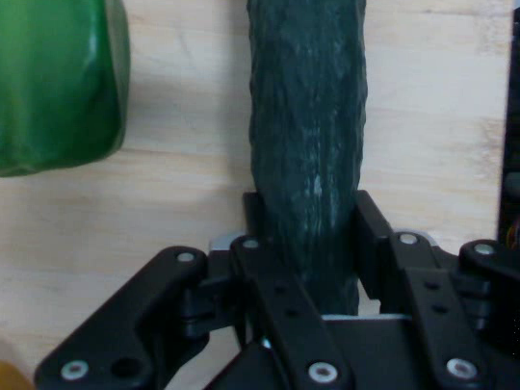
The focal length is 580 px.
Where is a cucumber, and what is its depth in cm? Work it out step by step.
Location: (306, 100)
Edges: (251, 122), (365, 119)
Apparent span = √((365 − 251)² + (122 − 119)²) = 114 px
True span ≈ 3.6 cm
Distance from the camera = focal length × true span ÷ apparent span = 580 × 3.6 ÷ 114 = 18.3 cm
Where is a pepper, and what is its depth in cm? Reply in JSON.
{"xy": [10, 53], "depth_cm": 15.9}
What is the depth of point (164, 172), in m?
0.212
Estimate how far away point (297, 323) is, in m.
0.108
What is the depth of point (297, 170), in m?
0.174
